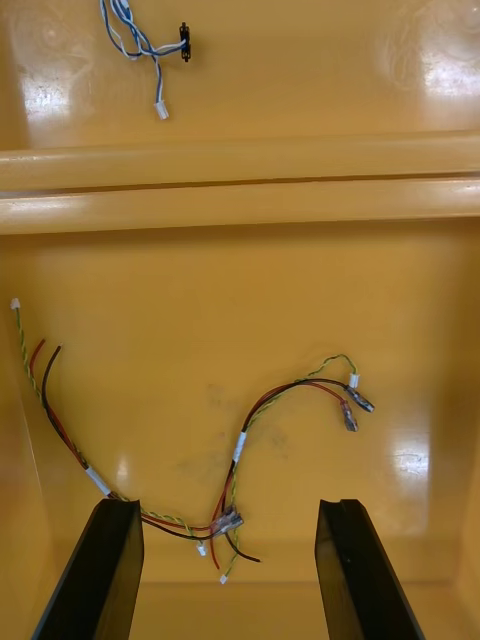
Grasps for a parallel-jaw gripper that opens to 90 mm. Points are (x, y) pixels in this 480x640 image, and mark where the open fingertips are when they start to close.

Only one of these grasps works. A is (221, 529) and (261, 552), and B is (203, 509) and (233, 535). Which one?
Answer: B

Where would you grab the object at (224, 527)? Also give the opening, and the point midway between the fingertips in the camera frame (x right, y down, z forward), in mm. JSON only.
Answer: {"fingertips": [[197, 511], [243, 537]], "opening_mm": 41, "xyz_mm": [-8, 148, 282]}

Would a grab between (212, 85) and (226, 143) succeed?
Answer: No

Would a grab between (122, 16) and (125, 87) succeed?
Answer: No

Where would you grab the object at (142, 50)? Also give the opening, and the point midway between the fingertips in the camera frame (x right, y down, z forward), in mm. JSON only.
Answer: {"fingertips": [[147, 85], [153, 20]], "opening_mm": 28, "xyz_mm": [-40, -131, 192]}

